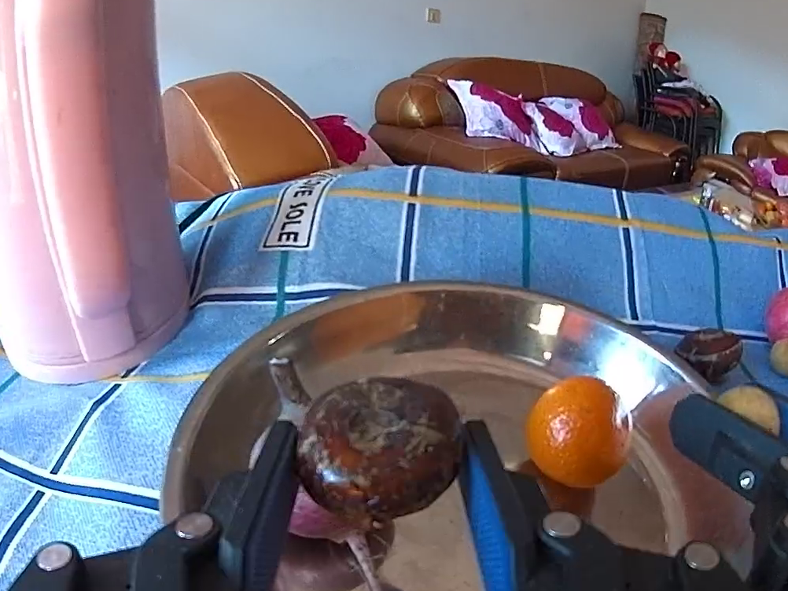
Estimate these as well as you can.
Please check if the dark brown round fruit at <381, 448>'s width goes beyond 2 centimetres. yes
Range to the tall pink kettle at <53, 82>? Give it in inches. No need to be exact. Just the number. 5
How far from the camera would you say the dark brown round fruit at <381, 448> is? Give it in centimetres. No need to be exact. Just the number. 10
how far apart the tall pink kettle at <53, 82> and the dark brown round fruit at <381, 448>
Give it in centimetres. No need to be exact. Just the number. 15
